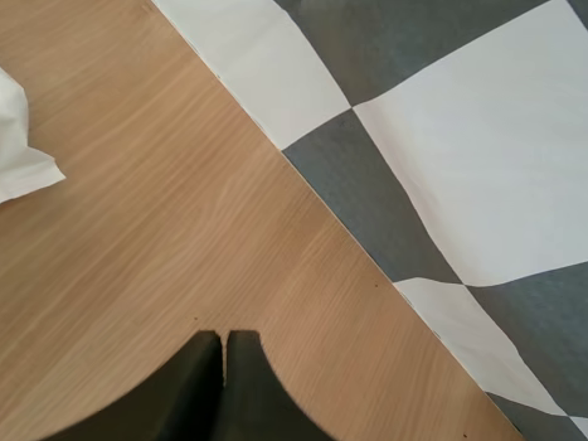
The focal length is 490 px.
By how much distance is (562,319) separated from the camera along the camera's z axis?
34.5cm

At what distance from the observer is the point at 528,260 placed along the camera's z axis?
32.7 centimetres

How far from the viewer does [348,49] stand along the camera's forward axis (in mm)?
301

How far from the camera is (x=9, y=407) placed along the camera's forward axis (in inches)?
9.79

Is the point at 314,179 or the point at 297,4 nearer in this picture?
the point at 297,4

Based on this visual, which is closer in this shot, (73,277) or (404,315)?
(73,277)

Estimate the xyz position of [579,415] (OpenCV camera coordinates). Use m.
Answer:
(0.236, 0.161, 0.407)

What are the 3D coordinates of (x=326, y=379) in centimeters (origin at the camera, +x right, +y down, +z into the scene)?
(2.5, 12.3, 38.0)

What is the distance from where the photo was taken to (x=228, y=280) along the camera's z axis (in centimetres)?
34.8

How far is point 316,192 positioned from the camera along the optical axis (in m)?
0.419

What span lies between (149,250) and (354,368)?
19.5cm

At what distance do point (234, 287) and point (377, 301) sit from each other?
0.476ft

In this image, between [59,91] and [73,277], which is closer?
[73,277]

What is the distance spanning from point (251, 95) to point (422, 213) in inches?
6.30

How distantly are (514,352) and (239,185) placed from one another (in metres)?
0.260

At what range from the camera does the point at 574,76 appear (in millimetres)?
230

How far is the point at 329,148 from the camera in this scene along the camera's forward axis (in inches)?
14.99

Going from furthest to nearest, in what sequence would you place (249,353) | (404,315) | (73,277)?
(404,315) > (73,277) > (249,353)

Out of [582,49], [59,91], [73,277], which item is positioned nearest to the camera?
[582,49]

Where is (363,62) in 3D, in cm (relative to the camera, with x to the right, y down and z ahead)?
(4.2, -9.7, 29.8)

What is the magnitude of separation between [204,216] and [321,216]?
0.367 feet

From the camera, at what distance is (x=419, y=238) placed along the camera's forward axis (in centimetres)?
37.9

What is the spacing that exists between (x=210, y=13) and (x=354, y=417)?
0.327m
